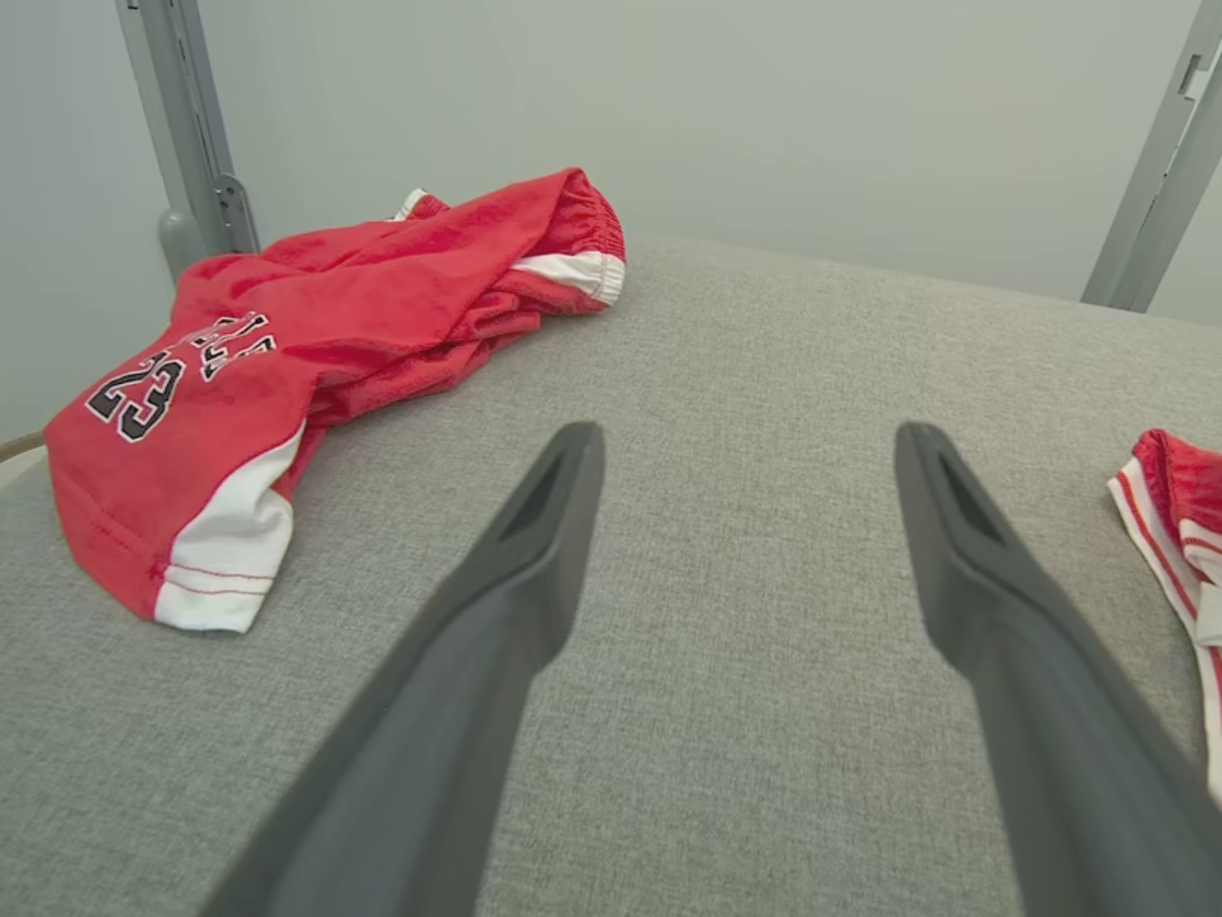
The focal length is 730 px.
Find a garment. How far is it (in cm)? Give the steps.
Position in the image: (331, 325)
Edge pixels: (83, 568), (512, 185)
Size in the image = sqrt((512 - 83)^2 + (568 - 185)^2) = 575 px
Physical size ≈ 23.2 cm
Distance = focal length * physical size / size in the image = 730 * 23.2 / 575 = 29.5 cm
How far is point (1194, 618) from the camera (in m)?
0.243
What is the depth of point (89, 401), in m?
0.257
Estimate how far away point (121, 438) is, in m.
0.249
